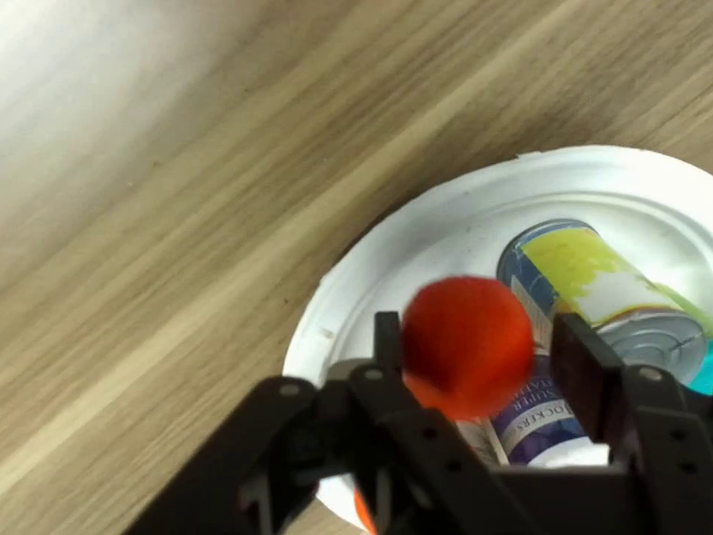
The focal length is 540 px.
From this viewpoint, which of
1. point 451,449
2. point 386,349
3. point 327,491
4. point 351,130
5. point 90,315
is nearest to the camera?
point 451,449

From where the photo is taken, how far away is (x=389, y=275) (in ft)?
0.648

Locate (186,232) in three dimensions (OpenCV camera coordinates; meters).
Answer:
(-0.061, -0.013, 0.199)

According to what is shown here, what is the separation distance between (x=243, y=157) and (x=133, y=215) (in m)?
0.044

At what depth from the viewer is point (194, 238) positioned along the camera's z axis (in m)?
0.201

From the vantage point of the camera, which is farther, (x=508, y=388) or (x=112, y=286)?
(x=112, y=286)

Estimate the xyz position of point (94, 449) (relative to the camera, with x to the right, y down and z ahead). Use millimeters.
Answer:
(-115, 80, 245)

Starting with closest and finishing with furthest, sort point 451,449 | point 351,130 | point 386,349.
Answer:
point 451,449 → point 386,349 → point 351,130

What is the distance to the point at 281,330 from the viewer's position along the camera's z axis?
0.225 meters

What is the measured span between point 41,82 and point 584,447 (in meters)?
0.213

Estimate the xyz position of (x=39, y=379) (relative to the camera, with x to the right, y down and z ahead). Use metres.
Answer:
(-0.126, 0.045, 0.223)

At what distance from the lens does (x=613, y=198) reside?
0.198 m

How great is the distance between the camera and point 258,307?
0.717 feet

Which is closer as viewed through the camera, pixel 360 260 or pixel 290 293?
pixel 360 260

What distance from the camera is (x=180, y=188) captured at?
0.627 ft

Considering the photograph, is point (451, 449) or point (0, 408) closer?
point (451, 449)

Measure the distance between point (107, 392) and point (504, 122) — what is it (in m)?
0.191

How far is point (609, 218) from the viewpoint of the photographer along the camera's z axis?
0.211m

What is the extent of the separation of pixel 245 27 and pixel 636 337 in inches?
6.03

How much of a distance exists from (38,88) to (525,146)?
6.35 inches

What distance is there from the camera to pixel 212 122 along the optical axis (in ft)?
0.594

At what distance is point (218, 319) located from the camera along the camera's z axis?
0.719 feet

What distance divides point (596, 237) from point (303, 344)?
0.386ft
